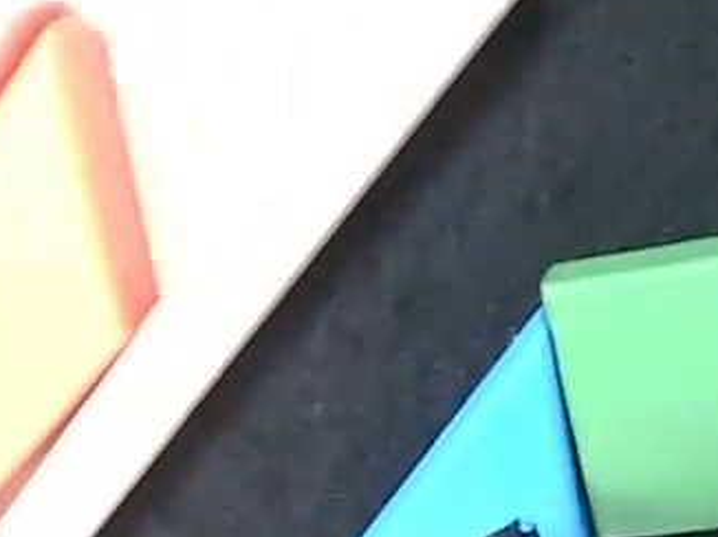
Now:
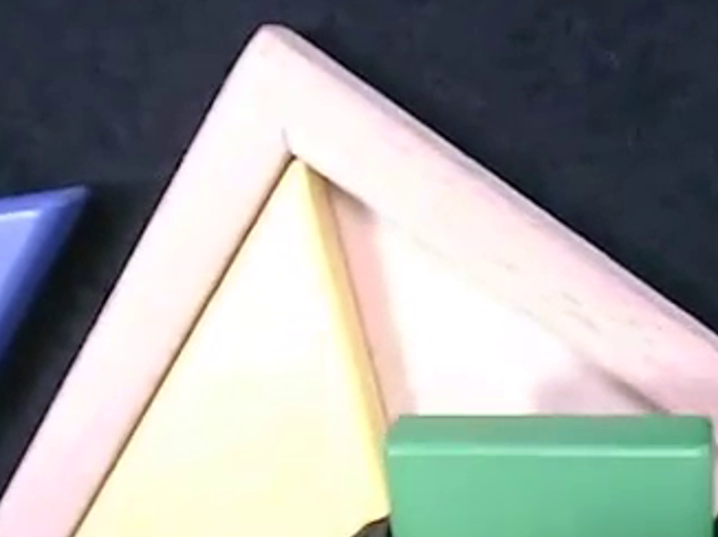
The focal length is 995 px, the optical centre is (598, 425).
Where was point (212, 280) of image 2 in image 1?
out of view
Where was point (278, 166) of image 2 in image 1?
out of view
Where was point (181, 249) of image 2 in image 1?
out of view
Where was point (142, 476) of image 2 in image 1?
out of view
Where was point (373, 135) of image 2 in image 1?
out of view
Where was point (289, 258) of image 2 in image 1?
out of view
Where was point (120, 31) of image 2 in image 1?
out of view
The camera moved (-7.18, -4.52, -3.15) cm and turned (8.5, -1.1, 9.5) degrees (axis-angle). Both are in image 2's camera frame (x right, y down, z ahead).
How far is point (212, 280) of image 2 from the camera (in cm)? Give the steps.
Match in image 1: out of view, so can't triangulate
Estimated depth ≈ 12.6 cm
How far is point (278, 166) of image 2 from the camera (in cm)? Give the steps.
Match in image 1: out of view, so can't triangulate
Estimated depth ≈ 12.1 cm
